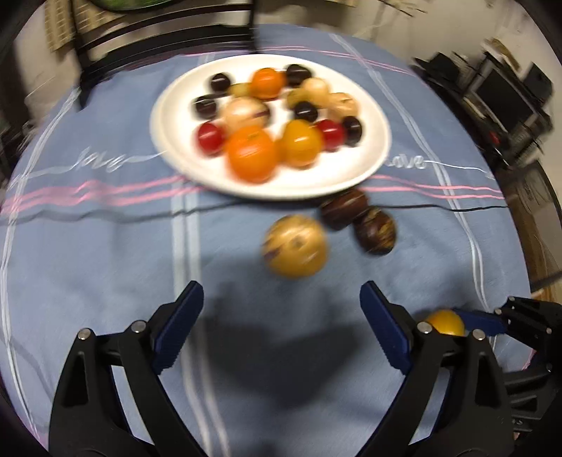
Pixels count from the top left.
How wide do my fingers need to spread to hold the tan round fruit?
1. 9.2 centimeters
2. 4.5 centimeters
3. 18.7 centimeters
2

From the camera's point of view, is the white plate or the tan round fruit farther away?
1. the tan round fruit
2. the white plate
2

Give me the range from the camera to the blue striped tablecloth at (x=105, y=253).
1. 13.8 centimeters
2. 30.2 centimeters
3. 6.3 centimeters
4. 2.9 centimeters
1

